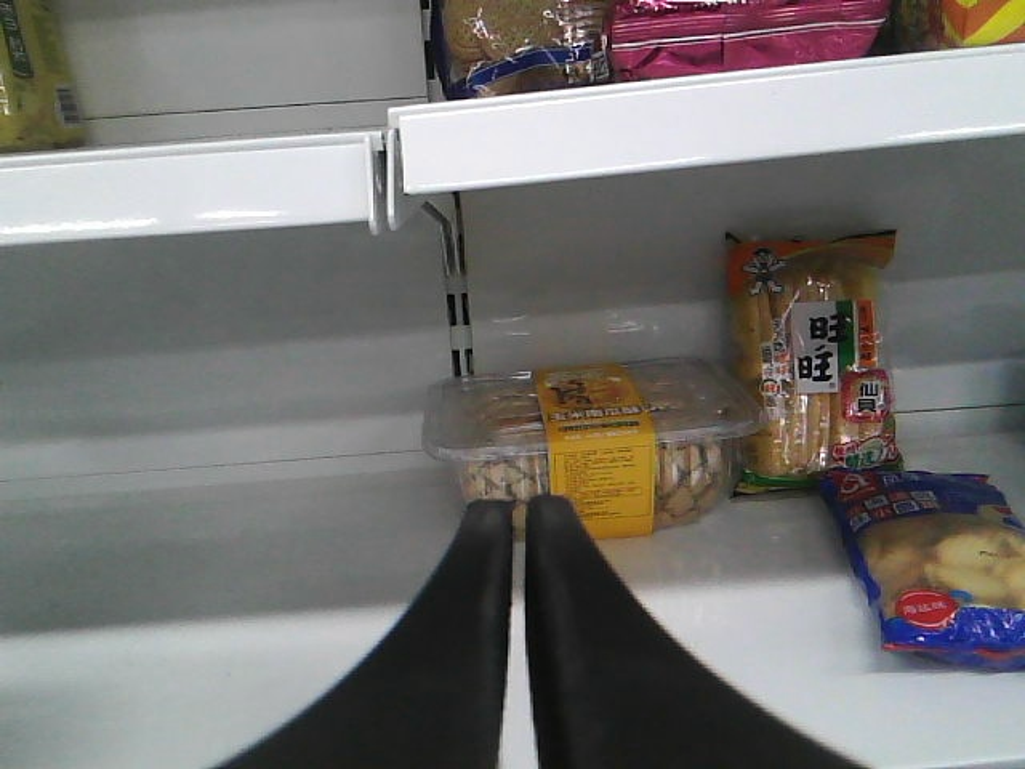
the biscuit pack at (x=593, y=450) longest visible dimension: 0.208 metres
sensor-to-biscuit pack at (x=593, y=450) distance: 0.538 metres
